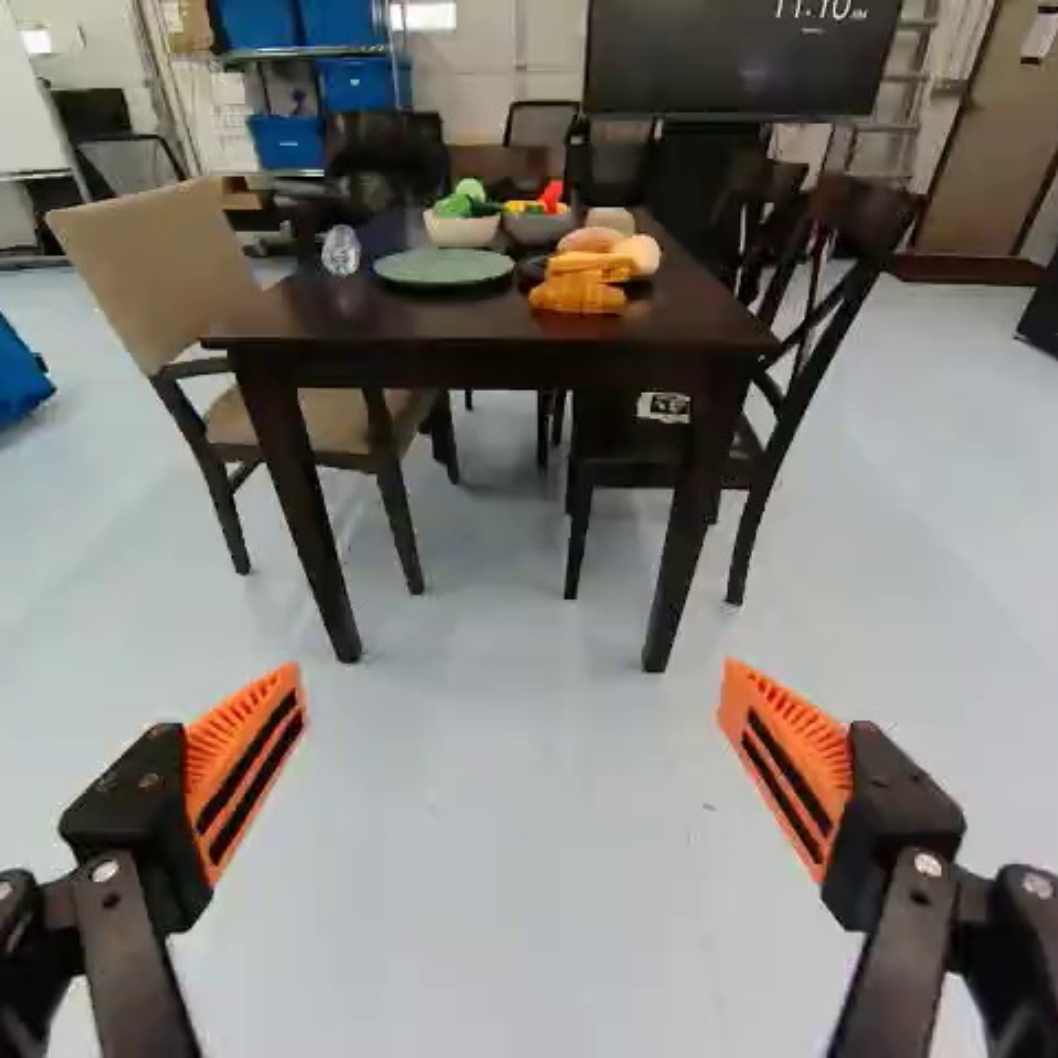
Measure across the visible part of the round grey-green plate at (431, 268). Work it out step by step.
True size ≈ 23.6 cm
Edges: (375, 268), (512, 268)
Size in pixels = 512 - 375 = 137 px
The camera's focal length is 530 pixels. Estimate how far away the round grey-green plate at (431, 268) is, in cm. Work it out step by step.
Depth = focal length * true size / size in pixels = 530 * 23.6 / 137 = 91.3 cm
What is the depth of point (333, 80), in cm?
300.9
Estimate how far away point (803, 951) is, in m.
0.776
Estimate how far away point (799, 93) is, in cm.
311.4
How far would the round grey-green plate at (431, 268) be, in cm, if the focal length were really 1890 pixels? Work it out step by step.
Depth = focal length * true size / size in pixels = 1890 * 23.6 / 137 = 325.6 cm
